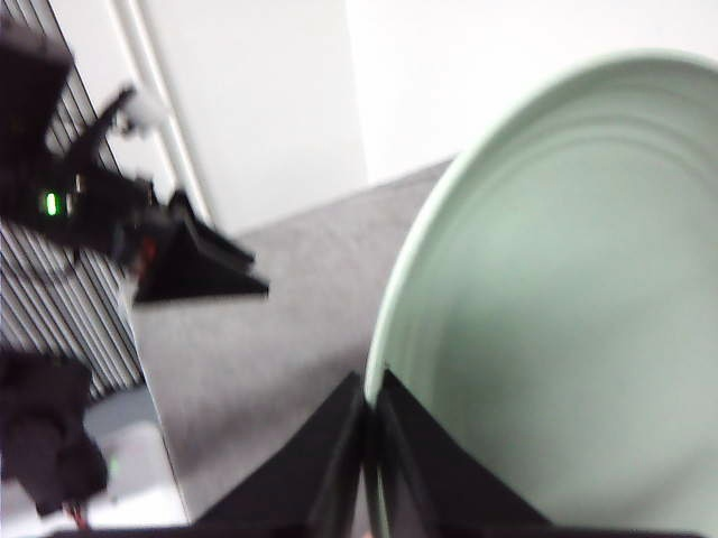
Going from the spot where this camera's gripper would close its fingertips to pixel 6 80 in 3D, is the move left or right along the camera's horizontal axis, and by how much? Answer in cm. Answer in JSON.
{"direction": "left", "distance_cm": 17.4}

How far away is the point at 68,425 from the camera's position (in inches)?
17.06

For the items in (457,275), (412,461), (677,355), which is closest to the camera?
(412,461)

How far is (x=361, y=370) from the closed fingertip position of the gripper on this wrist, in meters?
0.445

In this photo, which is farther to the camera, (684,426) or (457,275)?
(684,426)

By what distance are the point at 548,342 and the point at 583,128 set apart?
65 mm

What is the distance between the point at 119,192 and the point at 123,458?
32.7cm

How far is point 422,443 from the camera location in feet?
0.282

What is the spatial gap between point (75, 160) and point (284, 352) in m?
0.362

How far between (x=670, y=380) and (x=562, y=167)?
0.327 ft

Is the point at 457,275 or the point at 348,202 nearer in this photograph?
the point at 457,275

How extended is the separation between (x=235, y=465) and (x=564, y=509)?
372 millimetres

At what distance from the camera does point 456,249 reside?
139 mm

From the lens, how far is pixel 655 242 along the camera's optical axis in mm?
163

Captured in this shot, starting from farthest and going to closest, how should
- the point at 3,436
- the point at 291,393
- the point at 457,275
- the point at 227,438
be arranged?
the point at 291,393 > the point at 227,438 > the point at 3,436 > the point at 457,275

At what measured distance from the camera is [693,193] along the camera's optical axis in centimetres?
16.2

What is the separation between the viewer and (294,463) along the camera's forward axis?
81mm

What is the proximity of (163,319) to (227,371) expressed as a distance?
0.159m

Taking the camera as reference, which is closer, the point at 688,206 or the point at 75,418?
the point at 688,206

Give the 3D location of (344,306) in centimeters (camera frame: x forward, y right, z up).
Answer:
(65.8, -3.0, -5.1)

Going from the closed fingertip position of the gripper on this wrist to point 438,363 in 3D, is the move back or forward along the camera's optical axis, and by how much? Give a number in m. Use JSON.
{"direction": "forward", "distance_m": 0.021}

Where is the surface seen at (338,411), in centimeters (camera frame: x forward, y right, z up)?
(9.9, -0.6, -2.8)

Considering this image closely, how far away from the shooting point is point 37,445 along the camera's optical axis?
41.7 cm

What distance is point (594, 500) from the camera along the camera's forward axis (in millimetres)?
184

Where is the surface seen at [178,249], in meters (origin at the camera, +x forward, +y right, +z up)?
(0.318, -0.118, 0.011)

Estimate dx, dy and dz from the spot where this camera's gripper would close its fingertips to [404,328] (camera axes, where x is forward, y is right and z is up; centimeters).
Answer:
(0.9, 0.9, 1.4)

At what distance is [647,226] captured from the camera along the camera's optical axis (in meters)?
0.160
